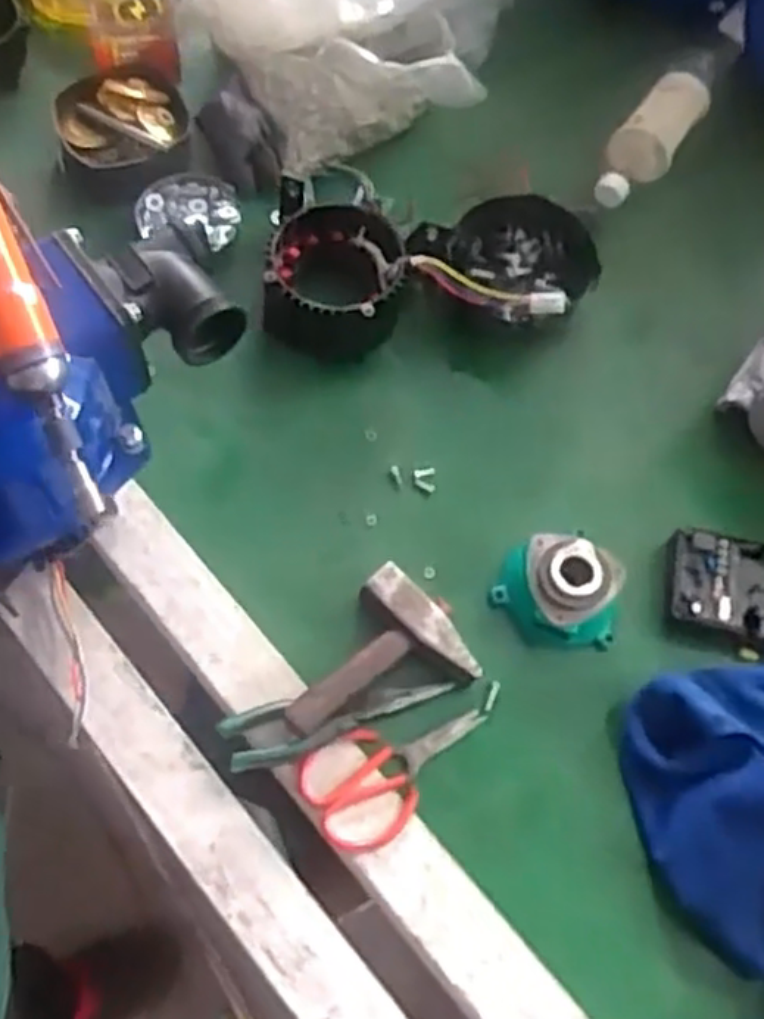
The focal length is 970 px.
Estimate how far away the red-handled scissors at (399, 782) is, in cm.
78.2
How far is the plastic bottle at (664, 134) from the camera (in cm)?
103.5
